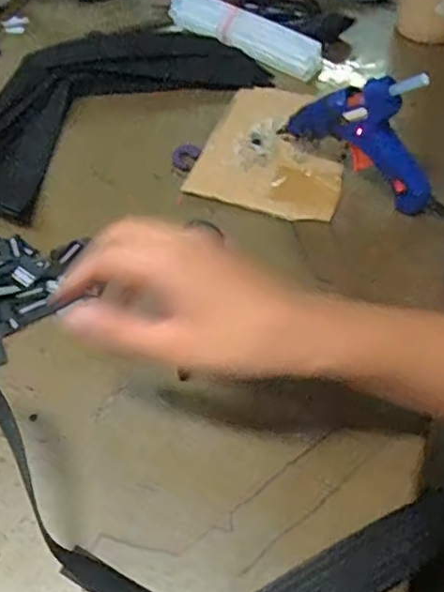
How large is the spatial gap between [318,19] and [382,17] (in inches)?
3.66

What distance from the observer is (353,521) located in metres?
0.33

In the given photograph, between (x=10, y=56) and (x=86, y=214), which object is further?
(x=10, y=56)

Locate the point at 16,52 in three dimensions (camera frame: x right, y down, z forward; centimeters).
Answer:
(-23.7, -28.0, 67.9)

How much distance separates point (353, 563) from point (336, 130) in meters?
0.33

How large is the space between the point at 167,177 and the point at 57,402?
9.12 inches

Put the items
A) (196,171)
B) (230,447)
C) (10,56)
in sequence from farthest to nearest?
(10,56), (196,171), (230,447)

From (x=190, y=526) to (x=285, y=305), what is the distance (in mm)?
142

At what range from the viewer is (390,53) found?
675mm

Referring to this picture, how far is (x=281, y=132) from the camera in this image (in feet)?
1.77

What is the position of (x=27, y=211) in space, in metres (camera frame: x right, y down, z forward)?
(-0.165, -0.072, 0.495)

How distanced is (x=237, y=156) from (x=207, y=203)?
0.06 meters

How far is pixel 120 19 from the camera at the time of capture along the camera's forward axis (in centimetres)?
71.5

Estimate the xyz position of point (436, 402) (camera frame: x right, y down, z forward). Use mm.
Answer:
(115, 57, 309)

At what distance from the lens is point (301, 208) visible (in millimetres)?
490

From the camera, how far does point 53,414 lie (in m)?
0.37

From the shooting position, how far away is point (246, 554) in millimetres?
315

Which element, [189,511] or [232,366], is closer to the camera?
[232,366]

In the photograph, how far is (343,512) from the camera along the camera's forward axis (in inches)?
13.01

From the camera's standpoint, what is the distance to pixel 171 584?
0.30m

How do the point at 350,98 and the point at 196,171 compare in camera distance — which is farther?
the point at 196,171

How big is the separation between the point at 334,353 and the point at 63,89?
44.2cm

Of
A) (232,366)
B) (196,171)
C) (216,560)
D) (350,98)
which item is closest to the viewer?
(232,366)
